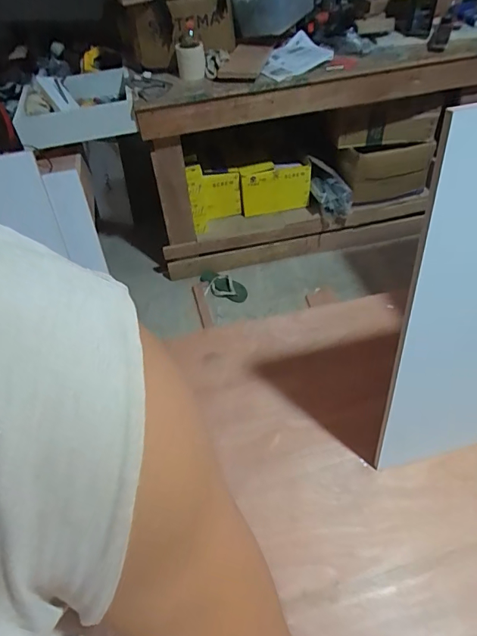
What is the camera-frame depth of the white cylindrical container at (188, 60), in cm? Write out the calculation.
Edges: (187, 38), (193, 81)
True size across the line of sight ≈ 15.2 cm
Size in the image = √((193 - 187)² + (81 - 38)²) = 43 px
Focal length ≈ 440 px
Distance = focal length × true size / size in the image = 440 × 15.2 / 43 = 155.5 cm
